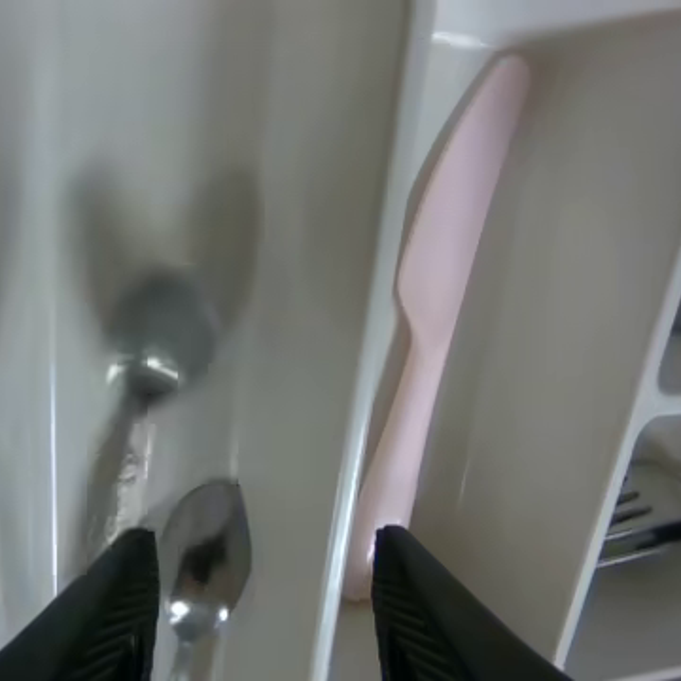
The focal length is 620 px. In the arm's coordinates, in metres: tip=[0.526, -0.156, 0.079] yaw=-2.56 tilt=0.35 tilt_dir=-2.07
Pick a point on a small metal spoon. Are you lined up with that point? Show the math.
Small metal spoon: pixel (144, 360)
Going straight down, the gripper lands at: (177, 381)
Offset right in the picture ≈ -0.009 m
Offset up in the picture ≈ 0.007 m
Picture right, in the arm's axes = (cos(yaw), sin(yaw)) = (cos(-2.56), sin(-2.56)) = (-0.836, -0.549)
Picture up, in the arm's axes = (-sin(yaw), cos(yaw)) = (0.549, -0.836)
Move = offset right * picture right + offset up * picture up = -0.009 * (-0.836, -0.549) + 0.007 * (0.549, -0.836) = (0.011, -0.001) m
Goal = tip + move = (0.526, -0.156) + (0.011, -0.001) = (0.537, -0.157) m
Length of the move = sqrt(0.011^2 + (-0.001)^2) = 0.011 m
Lined up (within 0.02 m)? 0.011 < 0.02, so yes
